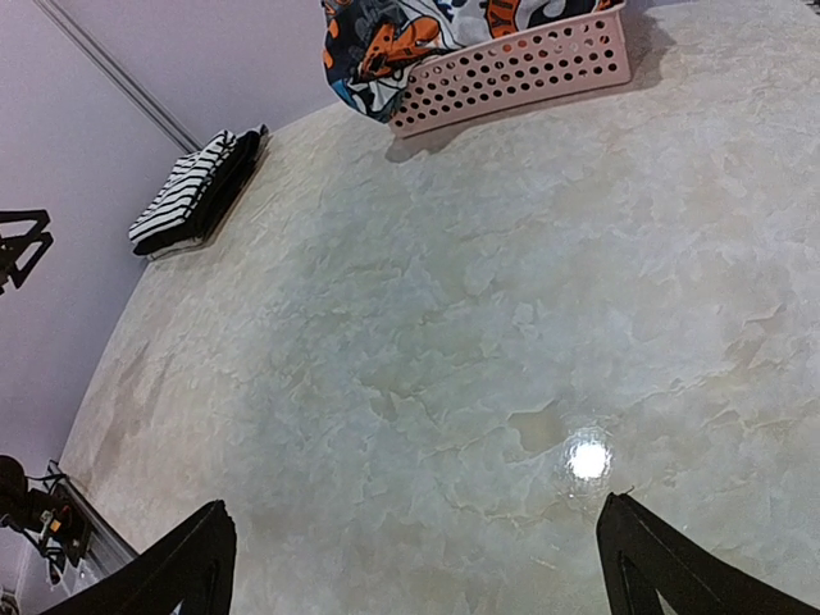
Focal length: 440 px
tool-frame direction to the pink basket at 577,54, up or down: up
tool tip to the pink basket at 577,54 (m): 0.400
